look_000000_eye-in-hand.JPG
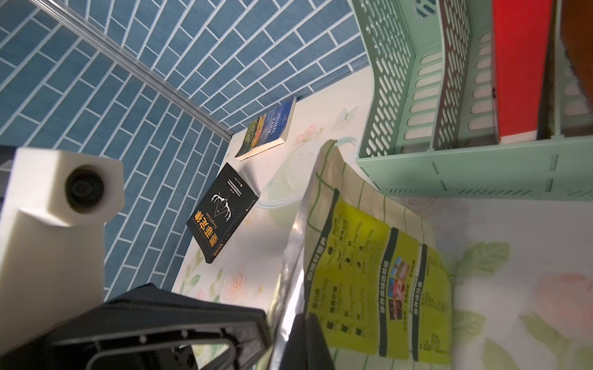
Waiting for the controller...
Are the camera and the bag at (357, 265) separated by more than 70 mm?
Yes

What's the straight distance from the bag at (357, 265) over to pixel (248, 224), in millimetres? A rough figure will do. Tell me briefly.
From the bag at (357, 265) to pixel (248, 224) it is 437 mm.

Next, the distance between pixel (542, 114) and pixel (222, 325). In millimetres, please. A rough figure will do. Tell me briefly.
The straight-line distance between pixel (542, 114) and pixel (222, 325) is 264 mm.

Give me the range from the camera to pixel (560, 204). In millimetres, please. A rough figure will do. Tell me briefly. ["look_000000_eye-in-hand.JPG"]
Looking through the camera, pixel (560, 204) is about 207 mm away.

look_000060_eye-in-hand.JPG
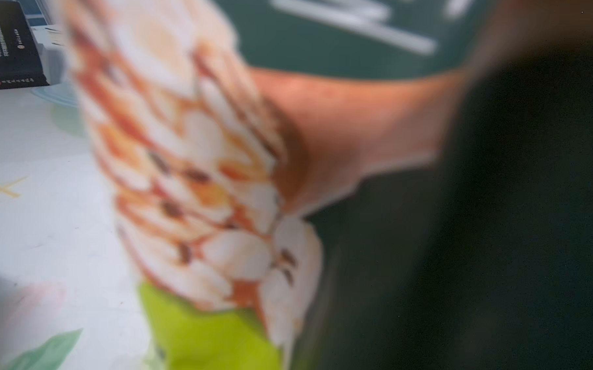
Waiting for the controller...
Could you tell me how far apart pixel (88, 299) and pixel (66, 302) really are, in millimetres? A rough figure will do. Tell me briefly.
Pixel (88, 299) and pixel (66, 302) sit about 10 mm from each other.

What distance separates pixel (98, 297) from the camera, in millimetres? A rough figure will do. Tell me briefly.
Along the camera's viewing axis, pixel (98, 297) is 116 mm out.

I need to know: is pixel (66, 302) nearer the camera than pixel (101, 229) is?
Yes

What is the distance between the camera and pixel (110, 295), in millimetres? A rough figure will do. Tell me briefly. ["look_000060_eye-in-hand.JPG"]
The camera sees pixel (110, 295) at a depth of 118 mm.

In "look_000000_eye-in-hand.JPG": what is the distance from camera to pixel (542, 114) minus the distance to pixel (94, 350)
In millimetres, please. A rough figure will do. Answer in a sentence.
Subtracting the depth of pixel (94, 350) from that of pixel (542, 114) gives 78 mm.

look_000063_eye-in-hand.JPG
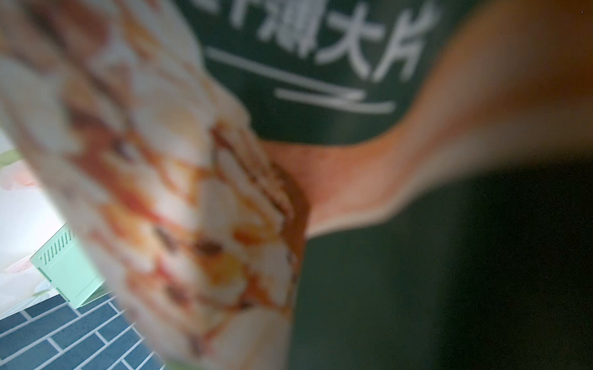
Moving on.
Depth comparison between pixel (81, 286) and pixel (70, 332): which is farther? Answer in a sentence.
Checking pixel (81, 286) against pixel (70, 332), the farther from the camera turns out to be pixel (70, 332).

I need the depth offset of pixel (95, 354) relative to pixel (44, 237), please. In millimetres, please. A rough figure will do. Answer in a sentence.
Pixel (95, 354) sits deeper in the scene than pixel (44, 237), by 176 mm.

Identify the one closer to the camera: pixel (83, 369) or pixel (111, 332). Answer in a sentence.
Between pixel (83, 369) and pixel (111, 332), the lens is nearest to pixel (83, 369).

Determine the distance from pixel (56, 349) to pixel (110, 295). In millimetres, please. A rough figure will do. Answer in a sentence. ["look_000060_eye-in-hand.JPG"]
Measured in 3D, the distance from pixel (56, 349) to pixel (110, 295) is 26 mm.

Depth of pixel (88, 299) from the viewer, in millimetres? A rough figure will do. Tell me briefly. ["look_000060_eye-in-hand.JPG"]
Pixel (88, 299) is at a depth of 115 mm.

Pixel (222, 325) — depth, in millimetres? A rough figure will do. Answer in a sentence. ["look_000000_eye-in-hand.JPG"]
The distance from the camera to pixel (222, 325) comes out to 97 mm.

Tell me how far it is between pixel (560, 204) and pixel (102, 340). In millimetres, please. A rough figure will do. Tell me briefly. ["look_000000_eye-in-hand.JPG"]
The estimated distance from pixel (102, 340) to pixel (560, 204) is 360 mm.

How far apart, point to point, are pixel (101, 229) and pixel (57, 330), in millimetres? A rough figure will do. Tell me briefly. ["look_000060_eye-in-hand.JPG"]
The estimated distance from pixel (57, 330) to pixel (101, 229) is 59 mm.

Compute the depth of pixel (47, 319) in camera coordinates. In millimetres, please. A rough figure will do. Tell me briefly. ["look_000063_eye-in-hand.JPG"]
The distance between the lens and pixel (47, 319) is 472 mm.

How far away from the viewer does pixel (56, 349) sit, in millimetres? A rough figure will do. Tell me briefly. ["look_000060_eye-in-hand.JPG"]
From the lens, pixel (56, 349) is about 99 mm away.

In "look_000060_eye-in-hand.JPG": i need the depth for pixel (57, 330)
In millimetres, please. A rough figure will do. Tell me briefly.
The distance between the lens and pixel (57, 330) is 104 mm.

